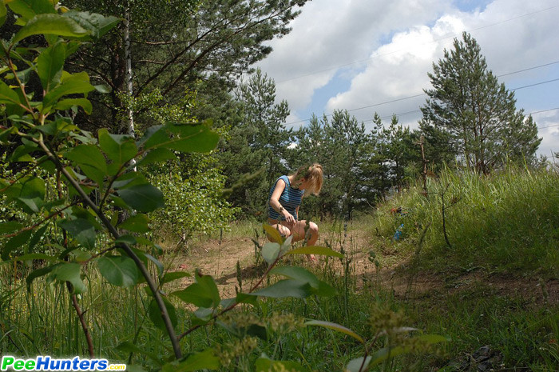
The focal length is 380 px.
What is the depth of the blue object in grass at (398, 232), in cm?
505.1
